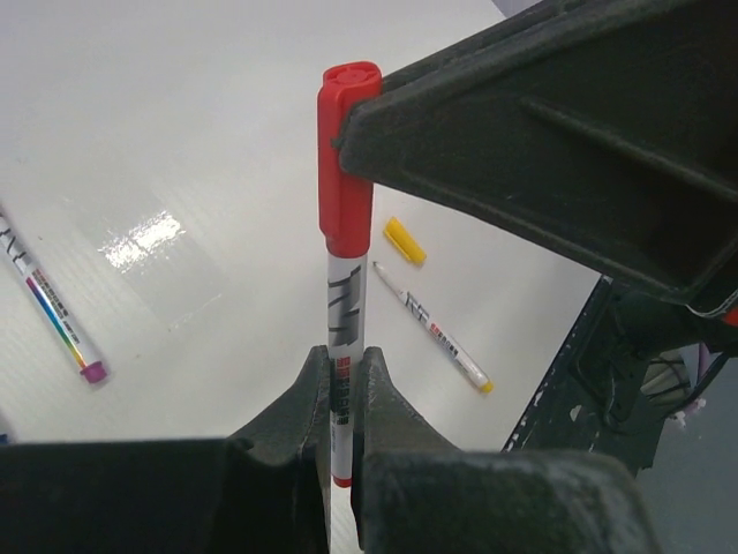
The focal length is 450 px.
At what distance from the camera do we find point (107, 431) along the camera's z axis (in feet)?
0.735

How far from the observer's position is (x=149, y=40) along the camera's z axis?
31.7cm

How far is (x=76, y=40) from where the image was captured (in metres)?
0.292

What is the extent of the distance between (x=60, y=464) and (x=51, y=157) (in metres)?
0.292

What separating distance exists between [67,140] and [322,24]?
0.247 metres

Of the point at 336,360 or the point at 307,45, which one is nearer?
the point at 336,360

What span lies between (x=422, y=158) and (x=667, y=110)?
46 millimetres

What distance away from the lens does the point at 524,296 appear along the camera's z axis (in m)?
0.401

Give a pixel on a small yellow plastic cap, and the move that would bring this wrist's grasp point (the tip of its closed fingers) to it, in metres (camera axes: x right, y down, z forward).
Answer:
[404,240], offset (0.031, -0.056, 0.202)

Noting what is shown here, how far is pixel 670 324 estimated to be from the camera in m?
0.385

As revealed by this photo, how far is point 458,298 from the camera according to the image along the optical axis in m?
0.364

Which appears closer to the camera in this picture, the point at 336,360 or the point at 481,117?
the point at 481,117

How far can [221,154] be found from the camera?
12.26 inches

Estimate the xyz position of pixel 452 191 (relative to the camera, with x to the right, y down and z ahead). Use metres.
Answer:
(0.016, -0.018, 0.092)

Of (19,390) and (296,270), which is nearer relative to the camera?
(19,390)

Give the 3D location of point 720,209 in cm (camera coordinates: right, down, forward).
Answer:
(6.8, -1.4, 8.7)

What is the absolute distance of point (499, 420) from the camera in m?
0.339

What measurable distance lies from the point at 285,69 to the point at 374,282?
192 mm
